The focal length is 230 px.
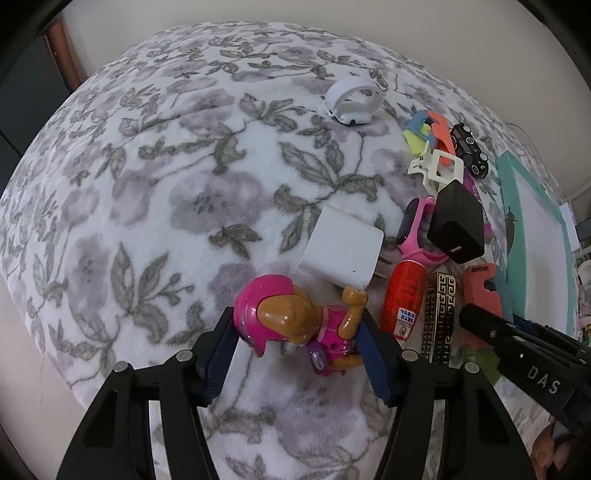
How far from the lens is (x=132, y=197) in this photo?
0.505 ft

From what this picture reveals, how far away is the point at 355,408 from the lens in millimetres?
123

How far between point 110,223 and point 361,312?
0.199m

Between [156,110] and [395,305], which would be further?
[156,110]

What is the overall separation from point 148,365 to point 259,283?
0.108 metres

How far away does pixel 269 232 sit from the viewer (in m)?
0.155

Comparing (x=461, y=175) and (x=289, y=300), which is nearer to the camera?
(x=289, y=300)

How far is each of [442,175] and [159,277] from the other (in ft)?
0.895

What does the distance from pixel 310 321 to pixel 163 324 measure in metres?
0.103

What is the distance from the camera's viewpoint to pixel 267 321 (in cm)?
9.1

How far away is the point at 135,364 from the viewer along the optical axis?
11.8 cm

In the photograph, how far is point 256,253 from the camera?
0.149 meters

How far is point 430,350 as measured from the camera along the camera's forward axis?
0.128 meters

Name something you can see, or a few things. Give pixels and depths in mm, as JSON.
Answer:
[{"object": "white charger", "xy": [340, 247], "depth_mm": 129}]

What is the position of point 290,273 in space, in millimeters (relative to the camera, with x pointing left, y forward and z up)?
(3, 147, -13)

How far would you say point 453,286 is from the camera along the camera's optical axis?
0.458 ft

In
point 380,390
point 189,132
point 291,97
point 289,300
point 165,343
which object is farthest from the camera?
point 291,97

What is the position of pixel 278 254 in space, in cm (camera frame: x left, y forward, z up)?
(1.0, 15.1, 0.0)
